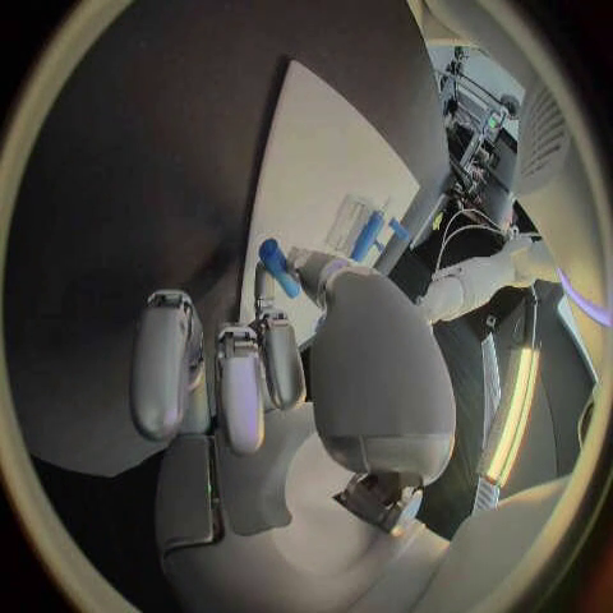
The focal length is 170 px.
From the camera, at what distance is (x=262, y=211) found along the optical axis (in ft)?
0.379

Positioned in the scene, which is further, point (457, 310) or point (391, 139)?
point (457, 310)

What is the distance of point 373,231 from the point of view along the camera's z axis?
207 mm

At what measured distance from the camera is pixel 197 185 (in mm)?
79

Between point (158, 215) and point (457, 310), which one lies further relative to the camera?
point (457, 310)

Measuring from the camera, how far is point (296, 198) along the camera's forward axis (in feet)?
0.419

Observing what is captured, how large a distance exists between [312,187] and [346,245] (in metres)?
0.095

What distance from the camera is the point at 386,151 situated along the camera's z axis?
0.509 ft

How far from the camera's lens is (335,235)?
189 mm

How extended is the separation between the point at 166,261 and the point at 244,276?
0.066 meters

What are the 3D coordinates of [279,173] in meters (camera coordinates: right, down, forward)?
(-0.016, -0.072, 0.103)

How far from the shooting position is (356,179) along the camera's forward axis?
0.158 m

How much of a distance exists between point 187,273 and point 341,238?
163 mm

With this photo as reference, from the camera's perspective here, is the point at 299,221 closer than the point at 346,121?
No

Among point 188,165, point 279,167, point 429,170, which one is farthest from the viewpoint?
point 429,170

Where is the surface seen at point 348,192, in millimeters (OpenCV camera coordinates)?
(47, -94, 162)

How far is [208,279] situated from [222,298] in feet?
0.089

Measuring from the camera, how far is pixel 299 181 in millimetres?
118

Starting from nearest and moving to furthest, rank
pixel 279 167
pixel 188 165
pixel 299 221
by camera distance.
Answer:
pixel 188 165, pixel 279 167, pixel 299 221

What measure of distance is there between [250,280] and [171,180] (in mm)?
94

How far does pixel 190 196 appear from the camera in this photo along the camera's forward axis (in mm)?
79

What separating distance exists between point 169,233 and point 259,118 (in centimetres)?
7.7

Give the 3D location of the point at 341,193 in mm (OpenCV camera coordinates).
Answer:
(39, -90, 158)
